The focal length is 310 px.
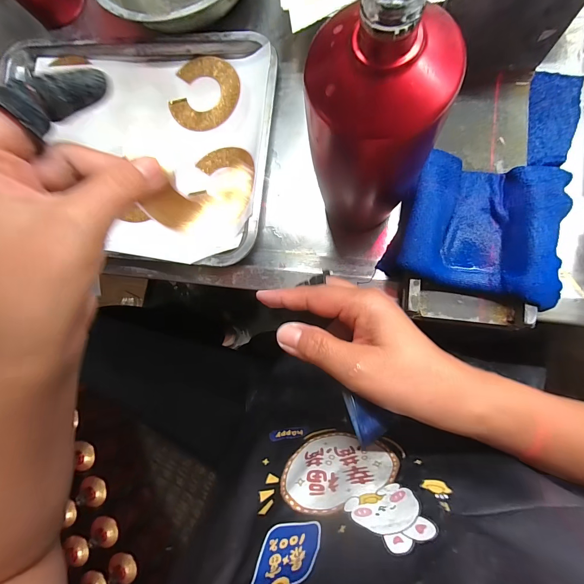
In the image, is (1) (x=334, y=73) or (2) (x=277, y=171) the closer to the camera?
(1) (x=334, y=73)

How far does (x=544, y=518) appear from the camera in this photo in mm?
159

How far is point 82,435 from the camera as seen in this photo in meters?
0.799

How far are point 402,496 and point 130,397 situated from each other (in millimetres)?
881

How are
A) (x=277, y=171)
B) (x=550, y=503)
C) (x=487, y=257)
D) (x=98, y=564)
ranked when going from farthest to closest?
(x=98, y=564)
(x=277, y=171)
(x=487, y=257)
(x=550, y=503)

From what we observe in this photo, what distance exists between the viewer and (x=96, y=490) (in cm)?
80.2

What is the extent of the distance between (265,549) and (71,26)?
603 mm

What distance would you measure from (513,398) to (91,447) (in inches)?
38.12

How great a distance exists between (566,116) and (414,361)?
309mm

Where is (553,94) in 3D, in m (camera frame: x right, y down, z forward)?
(0.254, -0.191, 0.305)

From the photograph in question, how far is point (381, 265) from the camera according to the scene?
30.7 cm

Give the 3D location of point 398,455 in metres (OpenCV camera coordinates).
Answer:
(0.079, 0.121, 0.234)

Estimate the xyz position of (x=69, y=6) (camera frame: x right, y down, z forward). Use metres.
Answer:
(-0.281, -0.360, 0.397)

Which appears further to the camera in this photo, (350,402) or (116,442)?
(116,442)

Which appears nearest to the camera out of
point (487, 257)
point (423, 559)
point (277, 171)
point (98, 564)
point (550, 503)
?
point (423, 559)

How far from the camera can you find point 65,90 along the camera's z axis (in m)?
0.154

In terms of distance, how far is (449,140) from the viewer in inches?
12.02

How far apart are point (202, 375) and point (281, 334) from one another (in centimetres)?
46.9

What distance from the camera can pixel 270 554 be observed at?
0.179 meters

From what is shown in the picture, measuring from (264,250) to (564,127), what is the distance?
31.1 centimetres

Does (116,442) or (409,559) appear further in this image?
(116,442)

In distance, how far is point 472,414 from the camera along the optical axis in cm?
18.0

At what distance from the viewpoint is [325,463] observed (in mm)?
239
